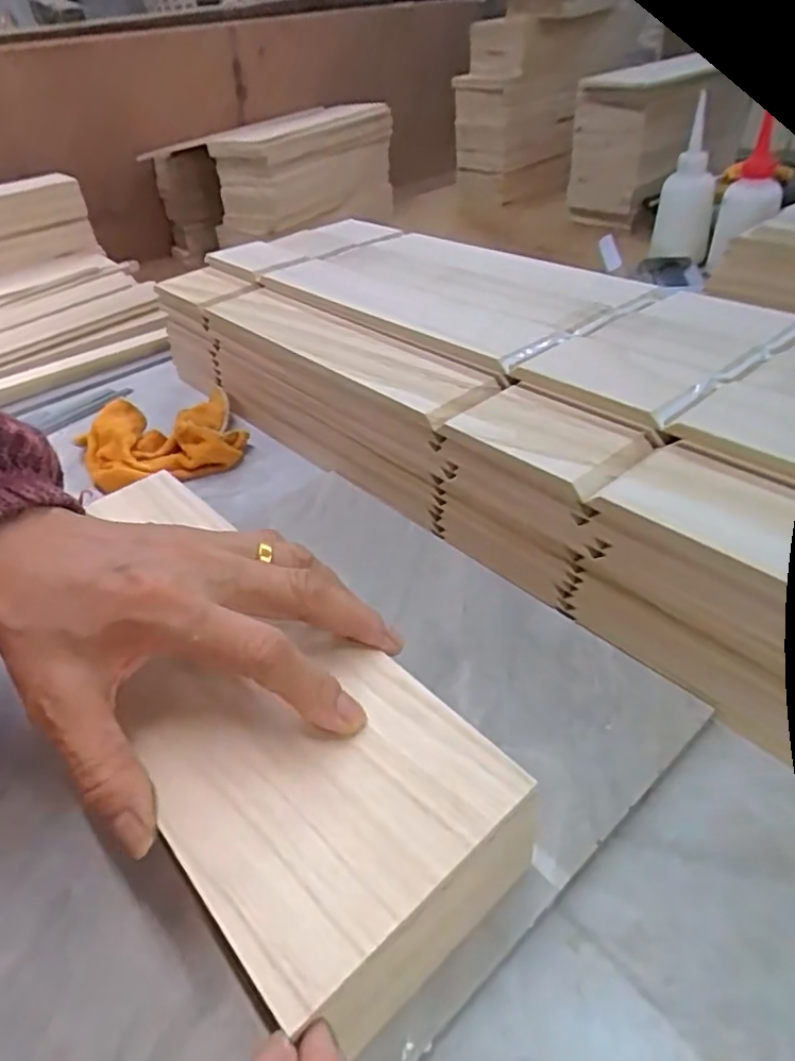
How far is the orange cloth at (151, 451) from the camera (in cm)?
53.0
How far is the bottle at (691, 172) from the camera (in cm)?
73.6
